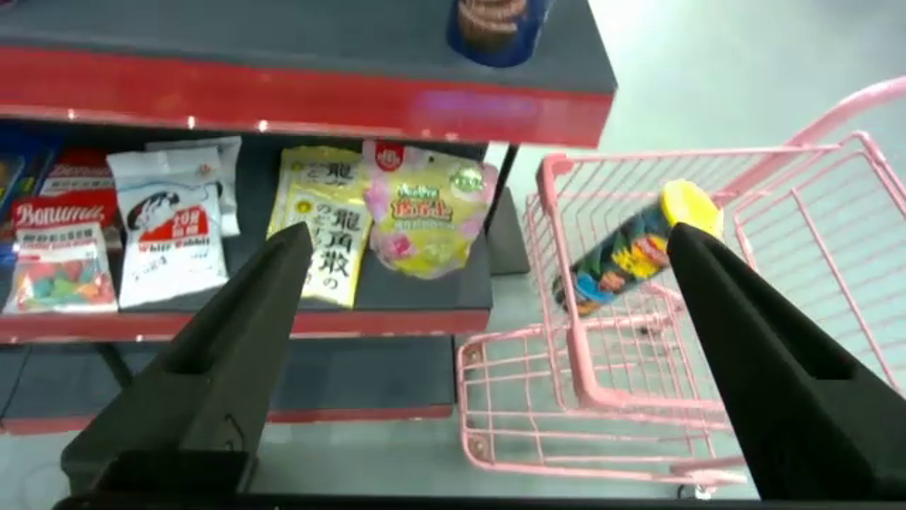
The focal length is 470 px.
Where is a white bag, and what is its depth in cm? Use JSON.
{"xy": [174, 267], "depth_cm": 63.2}
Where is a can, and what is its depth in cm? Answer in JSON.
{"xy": [627, 259], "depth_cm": 49.9}
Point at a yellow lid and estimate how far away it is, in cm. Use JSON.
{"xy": [687, 204], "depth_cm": 44.8}
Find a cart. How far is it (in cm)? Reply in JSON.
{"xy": [589, 397], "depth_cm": 43.9}
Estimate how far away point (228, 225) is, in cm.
66.8
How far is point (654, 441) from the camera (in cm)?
112.8
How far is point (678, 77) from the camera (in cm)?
202.7
